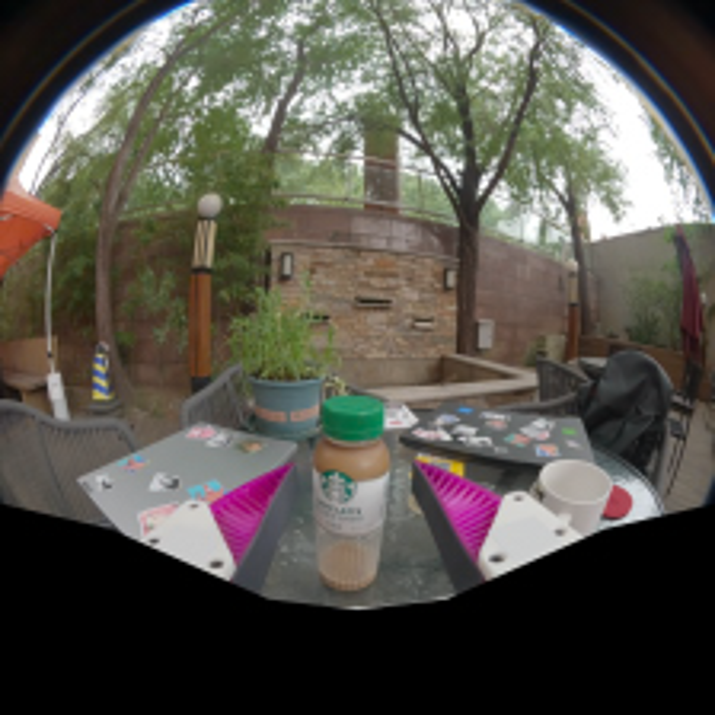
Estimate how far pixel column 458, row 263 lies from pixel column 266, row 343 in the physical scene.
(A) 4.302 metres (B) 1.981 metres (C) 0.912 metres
A
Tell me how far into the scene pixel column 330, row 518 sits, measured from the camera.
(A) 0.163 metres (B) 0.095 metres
A
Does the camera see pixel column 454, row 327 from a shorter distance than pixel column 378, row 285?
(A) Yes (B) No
B
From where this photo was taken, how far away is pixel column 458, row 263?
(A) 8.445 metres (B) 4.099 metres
B
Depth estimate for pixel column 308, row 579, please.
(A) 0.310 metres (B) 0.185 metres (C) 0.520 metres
B
